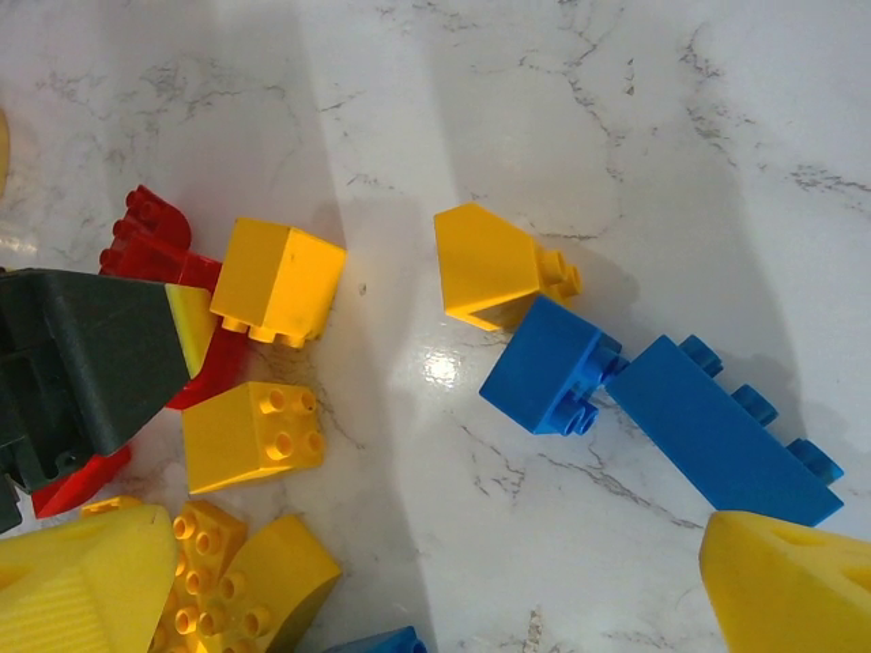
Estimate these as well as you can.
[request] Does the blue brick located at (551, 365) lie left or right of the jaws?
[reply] Right.
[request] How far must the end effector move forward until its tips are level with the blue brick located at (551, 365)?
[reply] Approximately 5.1 centimeters.
